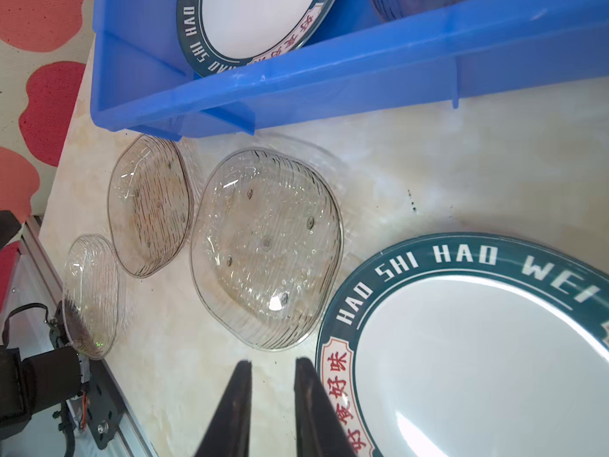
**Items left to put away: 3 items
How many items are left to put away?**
There are 3 items left to put away.

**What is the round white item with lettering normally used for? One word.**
Eating

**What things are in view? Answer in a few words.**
Blue bin, green-rimmed plates, clear dishes

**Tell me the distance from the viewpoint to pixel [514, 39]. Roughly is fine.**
10cm

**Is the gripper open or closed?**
The gripper is open.

